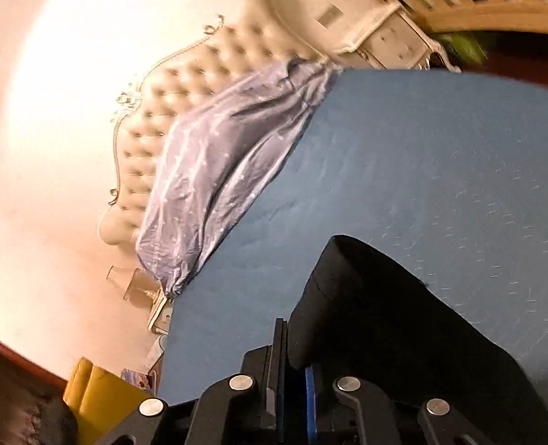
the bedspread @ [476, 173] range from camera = 35 cm
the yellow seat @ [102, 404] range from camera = 93 cm
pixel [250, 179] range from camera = 126 cm
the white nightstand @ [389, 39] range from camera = 125 cm
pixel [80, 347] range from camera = 164 cm
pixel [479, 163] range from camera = 35 cm
